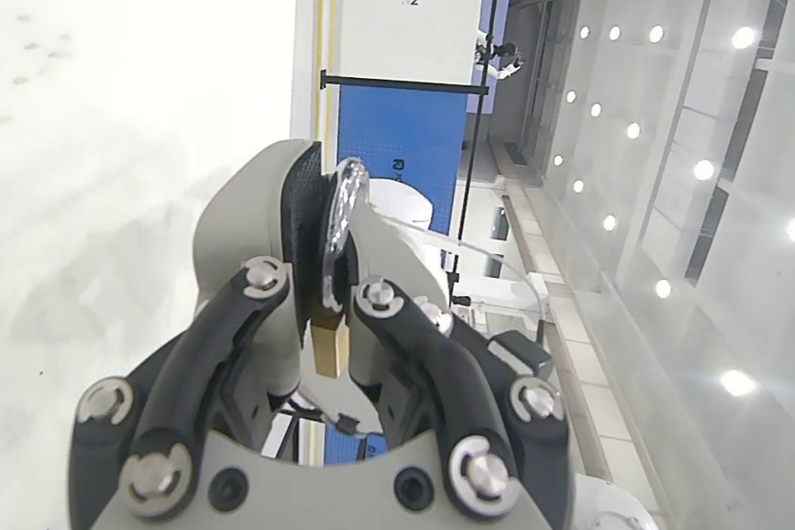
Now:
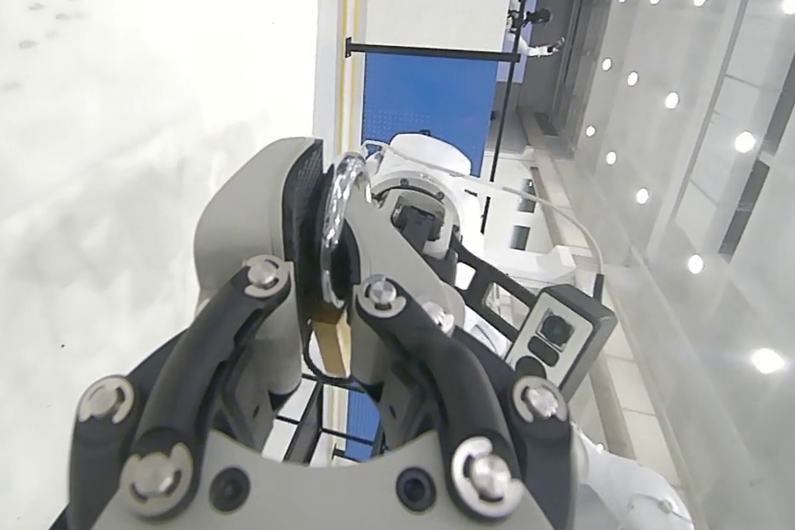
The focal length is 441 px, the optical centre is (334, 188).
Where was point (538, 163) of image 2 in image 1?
[509, 192]
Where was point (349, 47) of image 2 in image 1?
[324, 79]
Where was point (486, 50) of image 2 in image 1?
[456, 83]
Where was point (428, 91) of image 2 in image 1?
[402, 122]
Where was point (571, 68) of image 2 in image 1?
[538, 100]
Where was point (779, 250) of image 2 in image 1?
[742, 273]
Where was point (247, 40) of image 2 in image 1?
[226, 76]
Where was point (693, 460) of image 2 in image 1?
[671, 485]
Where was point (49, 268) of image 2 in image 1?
[32, 295]
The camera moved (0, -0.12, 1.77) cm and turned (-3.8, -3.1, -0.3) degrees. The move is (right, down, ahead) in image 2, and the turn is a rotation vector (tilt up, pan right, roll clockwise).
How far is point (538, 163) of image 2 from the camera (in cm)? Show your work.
In image 1: (509, 192)
Lens distortion: small
Without the rotation = (509, 192) rotated by (3.8, 3.1, 0.3) degrees = (538, 163)
Parallax in x = 538 - 538 = 0 px, too small to triangulate
Depth by eye ≈ 662.1 cm
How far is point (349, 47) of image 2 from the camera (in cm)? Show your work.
In image 1: (324, 79)
Lens distortion: small
Without the rotation = (324, 79) rotated by (3.8, 3.1, 0.3) degrees = (349, 47)
Parallax in x = 349 - 349 = 0 px, too small to triangulate
Depth by eye ≈ 332.1 cm
